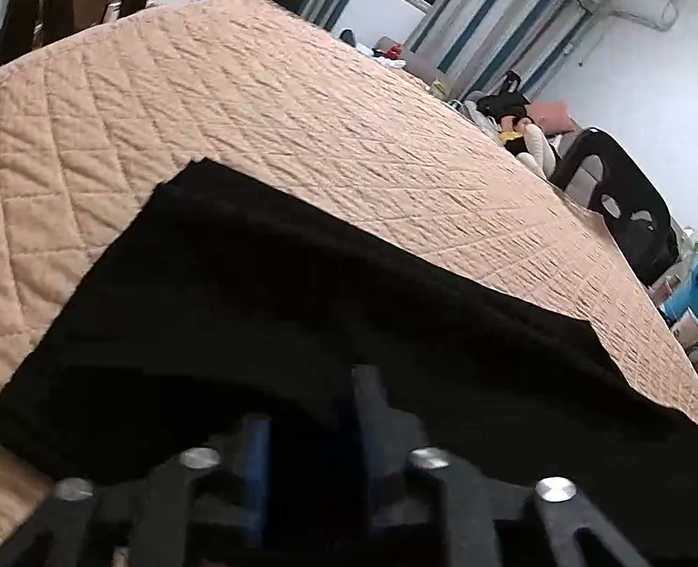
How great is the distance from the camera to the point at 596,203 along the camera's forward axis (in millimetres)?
818

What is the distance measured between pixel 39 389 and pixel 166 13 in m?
0.374

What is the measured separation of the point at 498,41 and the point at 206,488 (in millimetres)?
4689

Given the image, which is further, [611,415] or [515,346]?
[611,415]

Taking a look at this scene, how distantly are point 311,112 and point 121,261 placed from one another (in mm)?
239

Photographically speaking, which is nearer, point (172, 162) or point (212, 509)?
point (212, 509)

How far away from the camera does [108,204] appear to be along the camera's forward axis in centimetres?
15.0

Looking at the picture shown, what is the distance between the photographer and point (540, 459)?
18.7 centimetres

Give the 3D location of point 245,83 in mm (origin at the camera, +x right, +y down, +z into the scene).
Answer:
(-80, -159, 299)

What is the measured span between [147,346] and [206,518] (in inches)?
2.80

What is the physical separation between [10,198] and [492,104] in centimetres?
370.3

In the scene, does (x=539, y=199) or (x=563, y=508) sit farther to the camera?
(x=539, y=199)

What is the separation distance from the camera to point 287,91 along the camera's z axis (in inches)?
13.09

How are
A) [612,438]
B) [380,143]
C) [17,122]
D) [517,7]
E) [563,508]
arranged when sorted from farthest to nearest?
1. [517,7]
2. [380,143]
3. [612,438]
4. [17,122]
5. [563,508]

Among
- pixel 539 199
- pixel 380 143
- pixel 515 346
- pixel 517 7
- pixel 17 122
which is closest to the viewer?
pixel 17 122

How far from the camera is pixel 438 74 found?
3.693 meters

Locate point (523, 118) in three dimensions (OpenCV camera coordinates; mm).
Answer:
(1487, -1351, 3106)

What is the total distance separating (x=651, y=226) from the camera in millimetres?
850

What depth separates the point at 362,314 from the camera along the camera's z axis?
17.7 cm

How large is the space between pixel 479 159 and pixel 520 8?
4.218 metres

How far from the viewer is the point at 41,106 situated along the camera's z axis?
0.514 ft

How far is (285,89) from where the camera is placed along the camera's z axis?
335 millimetres

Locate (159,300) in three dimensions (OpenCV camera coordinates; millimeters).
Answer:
(-64, 6, 133)
